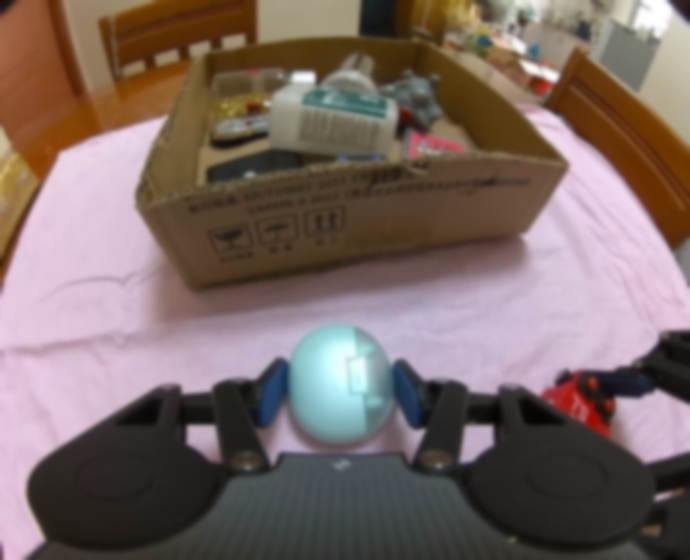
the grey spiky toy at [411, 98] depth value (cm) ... 22.1
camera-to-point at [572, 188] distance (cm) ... 26.7
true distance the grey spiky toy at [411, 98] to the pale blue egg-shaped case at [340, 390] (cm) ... 22.4
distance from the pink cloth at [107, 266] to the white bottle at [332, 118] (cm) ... 18.6
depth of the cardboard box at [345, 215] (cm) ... 15.8
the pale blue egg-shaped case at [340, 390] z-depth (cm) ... 13.1
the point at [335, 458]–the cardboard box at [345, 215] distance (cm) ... 12.2
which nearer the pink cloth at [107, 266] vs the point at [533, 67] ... pink cloth at [107, 266]
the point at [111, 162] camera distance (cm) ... 24.7
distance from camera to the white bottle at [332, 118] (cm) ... 18.0
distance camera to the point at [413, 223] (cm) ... 17.7
